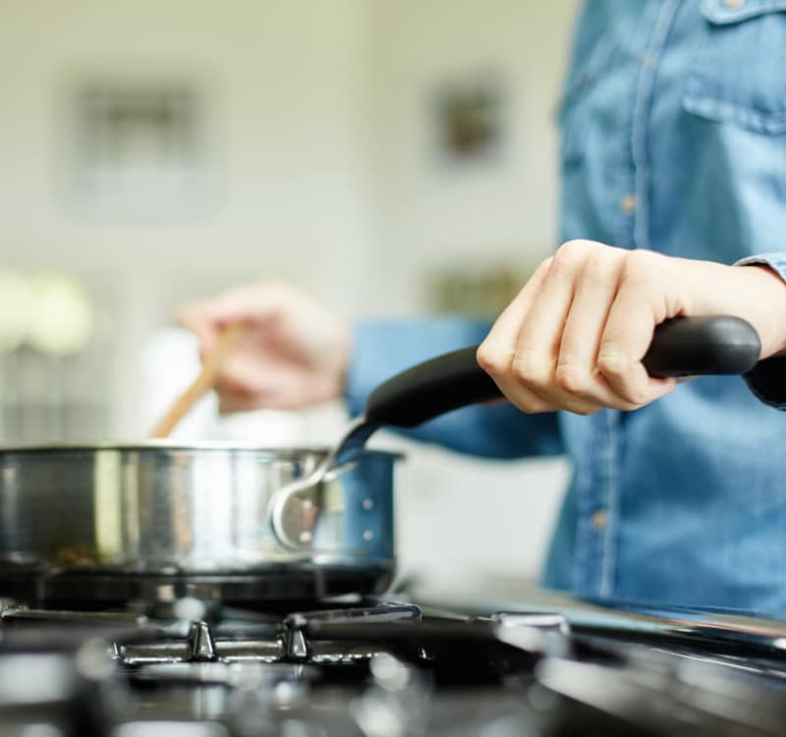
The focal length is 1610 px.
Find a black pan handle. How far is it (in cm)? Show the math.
Position in the image: (477, 384)
Endpoints: (367, 402), (757, 337)
Apparent size = sqrt((757 - 367)**2 + (402 - 337)**2) = 395 px
True size ~ 20.2 cm
Distance from the camera = focal length * true size / apparent size = 1610 * 20.2 / 395 = 82.3 cm
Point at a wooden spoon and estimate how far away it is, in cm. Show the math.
Position in the image: (200, 380)
Endpoints: (158, 437), (243, 323)
Apparent size = sqrt((243 - 158)**2 + (437 - 323)**2) = 142 px
True size ~ 9.6 cm
Distance from the camera = focal length * true size / apparent size = 1610 * 9.6 / 142 = 108.8 cm
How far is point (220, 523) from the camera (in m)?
0.866
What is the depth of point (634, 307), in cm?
75.1
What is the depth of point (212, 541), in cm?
86.4
